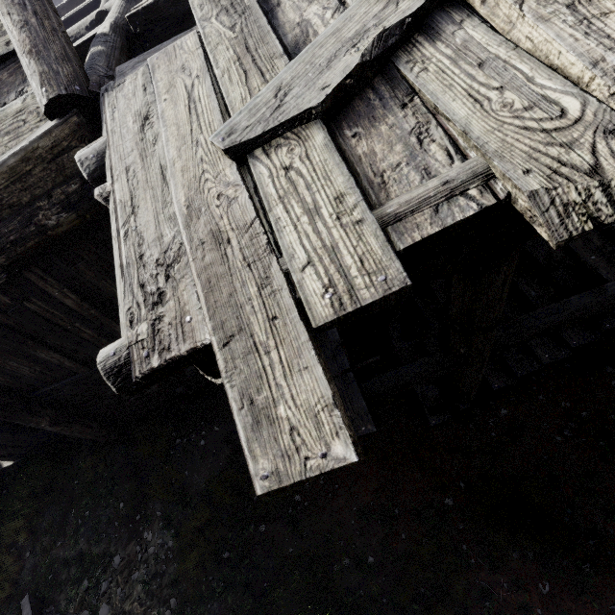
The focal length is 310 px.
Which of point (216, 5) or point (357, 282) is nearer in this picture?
point (357, 282)

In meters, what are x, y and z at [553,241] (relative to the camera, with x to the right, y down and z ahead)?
(1.00, -0.27, 1.24)

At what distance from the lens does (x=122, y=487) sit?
6738 mm

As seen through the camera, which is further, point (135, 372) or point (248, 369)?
point (135, 372)

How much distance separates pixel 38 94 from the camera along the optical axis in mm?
2621

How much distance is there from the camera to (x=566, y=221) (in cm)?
122

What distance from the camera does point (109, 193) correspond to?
2.30m

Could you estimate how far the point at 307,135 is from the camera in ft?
5.65

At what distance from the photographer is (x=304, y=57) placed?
1.89 metres

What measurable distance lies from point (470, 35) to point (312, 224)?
1.33 meters

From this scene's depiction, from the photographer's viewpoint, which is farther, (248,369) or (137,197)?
(137,197)

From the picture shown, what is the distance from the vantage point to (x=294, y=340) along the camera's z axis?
1.43m

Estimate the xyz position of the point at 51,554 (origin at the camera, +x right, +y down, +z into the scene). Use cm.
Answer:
(-536, 518, 644)

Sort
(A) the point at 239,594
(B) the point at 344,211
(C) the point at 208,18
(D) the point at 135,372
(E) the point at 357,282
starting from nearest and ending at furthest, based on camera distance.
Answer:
(E) the point at 357,282, (B) the point at 344,211, (D) the point at 135,372, (C) the point at 208,18, (A) the point at 239,594

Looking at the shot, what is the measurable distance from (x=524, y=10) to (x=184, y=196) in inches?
79.0

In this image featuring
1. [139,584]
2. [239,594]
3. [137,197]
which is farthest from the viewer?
[139,584]

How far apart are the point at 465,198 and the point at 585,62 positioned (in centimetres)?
72

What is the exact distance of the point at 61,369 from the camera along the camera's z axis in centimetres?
531

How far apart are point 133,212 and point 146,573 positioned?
22.2 feet

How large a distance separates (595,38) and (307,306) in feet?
5.64

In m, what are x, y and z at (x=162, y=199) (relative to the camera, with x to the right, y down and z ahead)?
(-0.95, -0.71, 2.01)

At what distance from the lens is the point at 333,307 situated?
143cm

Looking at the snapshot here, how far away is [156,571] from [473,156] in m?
7.75
